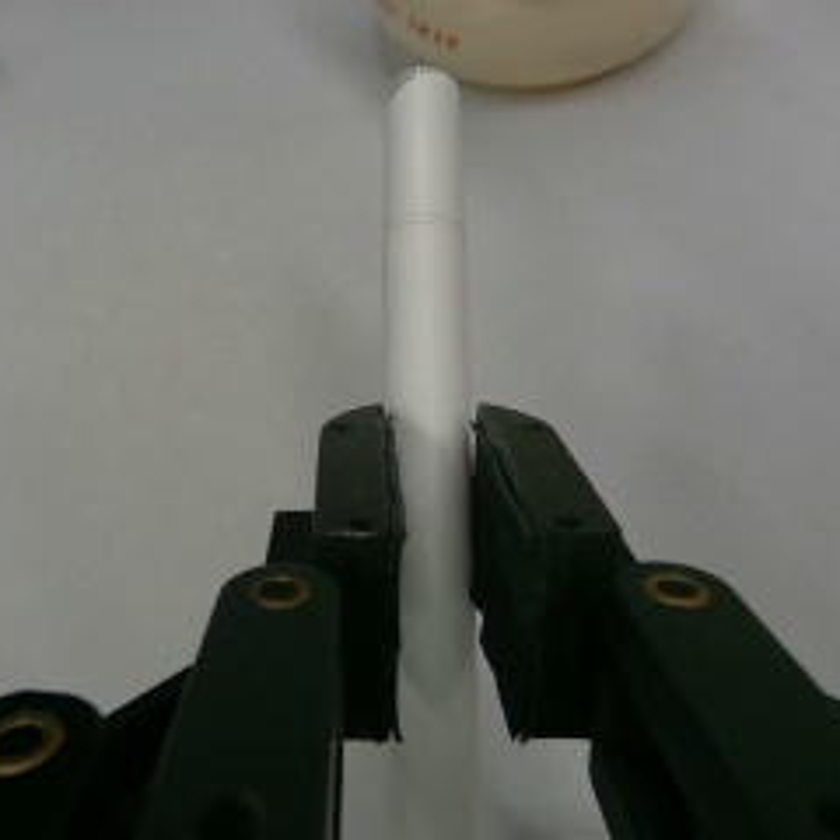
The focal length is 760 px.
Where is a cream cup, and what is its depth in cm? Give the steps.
Position in the image: (533, 43)
Edges: (393, 45), (659, 45)
Size in pixels = 659 - 393 = 266 px
Real size ~ 7.6 cm
Depth = focal length * real size / size in pixels = 760 * 7.6 / 266 = 21.7 cm
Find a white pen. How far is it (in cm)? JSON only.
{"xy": [425, 264], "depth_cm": 9.8}
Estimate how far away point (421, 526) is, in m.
0.088
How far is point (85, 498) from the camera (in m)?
0.180
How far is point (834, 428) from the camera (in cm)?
16.5
